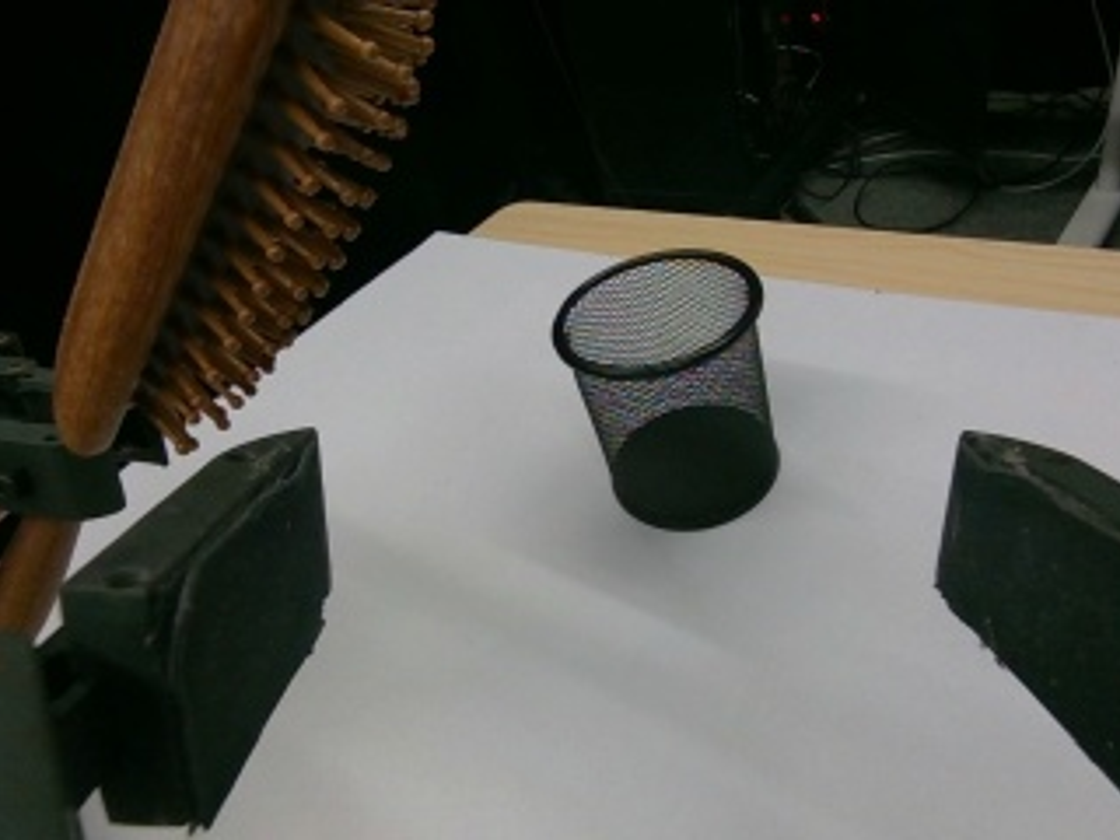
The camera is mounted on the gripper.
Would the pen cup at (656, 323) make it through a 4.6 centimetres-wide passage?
no

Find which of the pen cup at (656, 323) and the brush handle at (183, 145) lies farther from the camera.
That's the pen cup.

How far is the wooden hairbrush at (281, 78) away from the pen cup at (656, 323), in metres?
They're about 0.235 metres apart.

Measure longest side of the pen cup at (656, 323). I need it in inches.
Somewhere around 5.1 inches.

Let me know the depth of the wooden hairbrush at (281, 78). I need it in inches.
It's roughly 5.6 inches from the lens.

